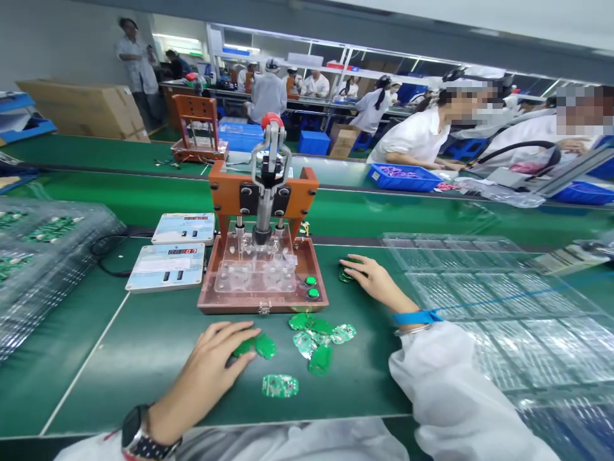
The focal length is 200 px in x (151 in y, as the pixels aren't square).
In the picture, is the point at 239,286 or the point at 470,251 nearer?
the point at 239,286

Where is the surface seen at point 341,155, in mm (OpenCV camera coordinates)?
(532, -1628, 3358)

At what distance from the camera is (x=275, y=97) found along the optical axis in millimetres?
2536

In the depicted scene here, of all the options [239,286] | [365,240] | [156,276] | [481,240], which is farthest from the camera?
[481,240]

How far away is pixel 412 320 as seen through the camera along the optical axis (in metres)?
0.335

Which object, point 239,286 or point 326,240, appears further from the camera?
point 326,240

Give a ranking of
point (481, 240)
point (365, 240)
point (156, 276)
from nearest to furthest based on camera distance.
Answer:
point (156, 276) < point (365, 240) < point (481, 240)

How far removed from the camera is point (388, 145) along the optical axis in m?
1.141

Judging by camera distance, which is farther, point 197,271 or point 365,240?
point 365,240

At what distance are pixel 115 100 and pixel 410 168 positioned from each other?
2.161m

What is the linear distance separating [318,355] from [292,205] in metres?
0.296

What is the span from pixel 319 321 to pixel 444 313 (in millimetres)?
262

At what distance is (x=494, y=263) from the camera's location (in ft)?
1.967

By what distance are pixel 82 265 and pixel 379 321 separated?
0.566 meters

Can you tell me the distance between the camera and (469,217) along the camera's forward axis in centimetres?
129.9

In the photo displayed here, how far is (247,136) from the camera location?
174.0 cm

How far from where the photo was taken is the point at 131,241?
385mm

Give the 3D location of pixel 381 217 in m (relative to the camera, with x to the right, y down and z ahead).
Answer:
(0.605, -0.147, 1.765)

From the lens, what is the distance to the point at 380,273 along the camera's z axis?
39.0 centimetres

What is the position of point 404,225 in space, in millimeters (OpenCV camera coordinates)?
(798, -56, 1812)

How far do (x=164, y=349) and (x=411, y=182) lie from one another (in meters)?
0.974

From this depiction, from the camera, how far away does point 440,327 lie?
320 millimetres

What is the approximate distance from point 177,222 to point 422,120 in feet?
4.256
